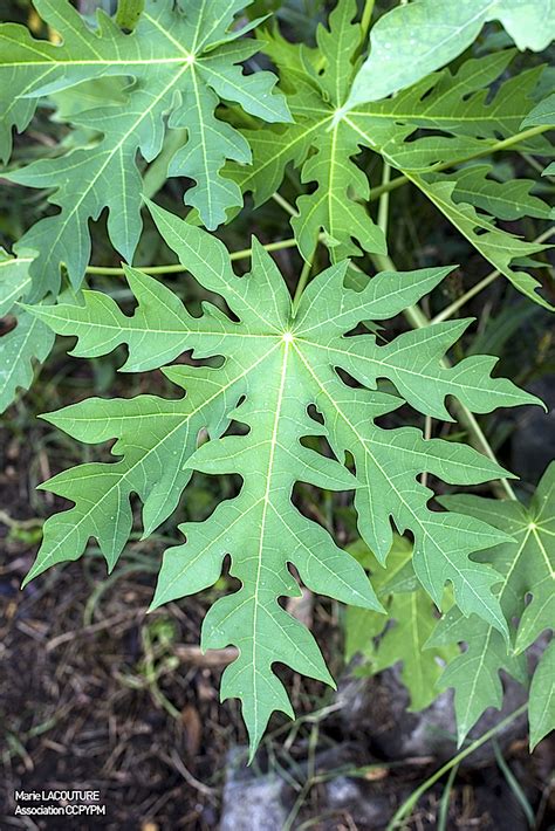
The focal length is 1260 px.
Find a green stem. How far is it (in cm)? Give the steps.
Pixel: (459, 406)
Opposite edges: (377, 254), (511, 498)
Apparent size = sqrt((511 - 377)**2 + (498 - 254)**2) = 278 px
Real size ~ 25.4 cm
Distance = focal length * real size / apparent size = 1260 * 25.4 / 278 = 115.1 cm
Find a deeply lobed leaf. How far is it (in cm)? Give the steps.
Pixel: (276, 450)
Opposite edges: (33, 309), (506, 627)
Apparent size = sqrt((506 - 33)**2 + (627 - 309)**2) = 570 px
Real size ~ 43.4 cm
Distance = focal length * real size / apparent size = 1260 * 43.4 / 570 = 95.9 cm
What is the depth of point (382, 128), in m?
1.019
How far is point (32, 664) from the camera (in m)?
1.598
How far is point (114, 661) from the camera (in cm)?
159.6
